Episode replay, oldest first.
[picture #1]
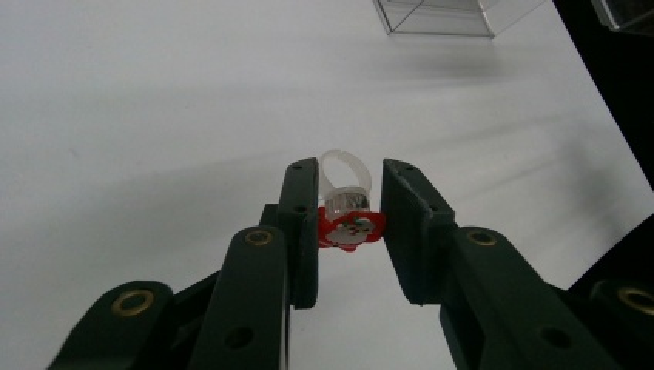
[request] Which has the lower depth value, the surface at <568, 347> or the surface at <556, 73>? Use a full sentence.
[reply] When the surface at <568, 347> and the surface at <556, 73> are compared by distance to the camera, the closer is the surface at <568, 347>.
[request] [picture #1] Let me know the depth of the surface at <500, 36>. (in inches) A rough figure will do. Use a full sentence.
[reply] Looking through the camera, the surface at <500, 36> is about 14 inches away.
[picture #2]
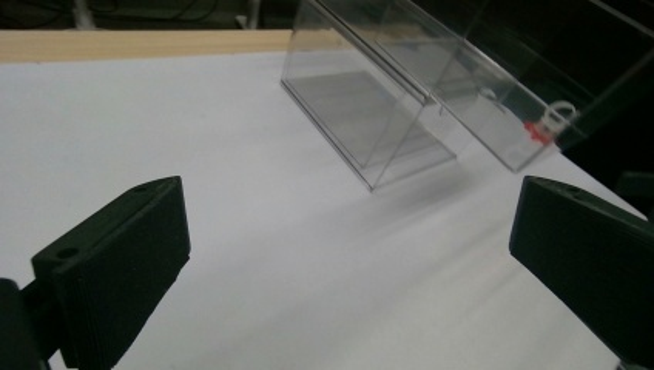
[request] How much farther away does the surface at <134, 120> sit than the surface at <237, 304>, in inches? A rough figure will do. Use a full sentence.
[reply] The depth offset of the surface at <134, 120> relative to the surface at <237, 304> is 3 inches.
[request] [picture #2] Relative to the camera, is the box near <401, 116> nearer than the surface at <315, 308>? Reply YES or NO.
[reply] NO.
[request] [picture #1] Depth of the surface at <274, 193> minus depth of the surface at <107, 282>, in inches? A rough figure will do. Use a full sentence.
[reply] Seen from the camera, the surface at <274, 193> lies further off than the surface at <107, 282> by about 2 inches.
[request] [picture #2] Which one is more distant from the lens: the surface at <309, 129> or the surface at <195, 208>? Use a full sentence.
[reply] Between the surface at <309, 129> and the surface at <195, 208>, the greater distance from the camera belongs to the surface at <309, 129>.
